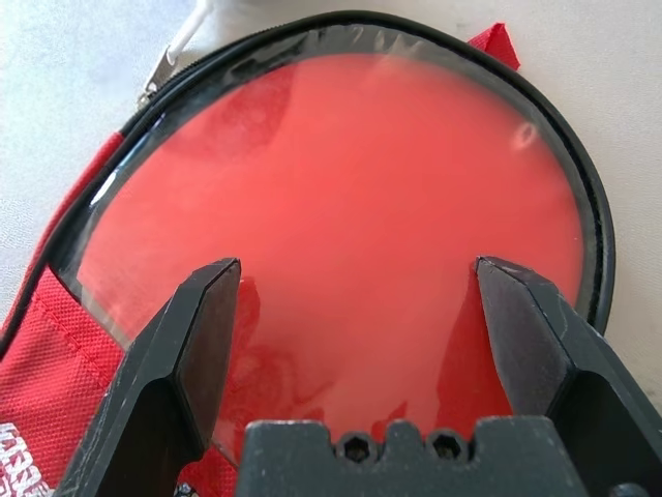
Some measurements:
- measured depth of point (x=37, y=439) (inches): 4.5
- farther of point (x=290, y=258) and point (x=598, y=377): point (x=290, y=258)
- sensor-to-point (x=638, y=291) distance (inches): 5.4
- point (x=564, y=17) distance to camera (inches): 7.1
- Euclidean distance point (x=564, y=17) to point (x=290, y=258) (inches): 6.4
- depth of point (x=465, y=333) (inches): 5.3
